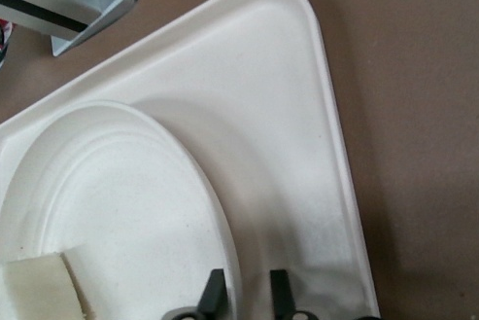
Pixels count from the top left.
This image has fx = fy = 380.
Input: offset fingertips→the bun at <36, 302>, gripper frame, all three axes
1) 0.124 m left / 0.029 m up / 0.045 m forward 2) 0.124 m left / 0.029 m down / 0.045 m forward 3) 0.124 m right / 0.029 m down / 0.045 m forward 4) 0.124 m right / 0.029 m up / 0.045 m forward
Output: 2)
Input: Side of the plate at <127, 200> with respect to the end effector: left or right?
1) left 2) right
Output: 1)
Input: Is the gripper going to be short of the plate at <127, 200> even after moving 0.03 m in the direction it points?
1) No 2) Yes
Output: 2)
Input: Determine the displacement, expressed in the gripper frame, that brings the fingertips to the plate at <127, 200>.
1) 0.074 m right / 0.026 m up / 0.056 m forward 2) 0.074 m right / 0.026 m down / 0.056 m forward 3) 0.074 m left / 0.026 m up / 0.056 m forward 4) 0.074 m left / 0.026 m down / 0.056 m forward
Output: 3)
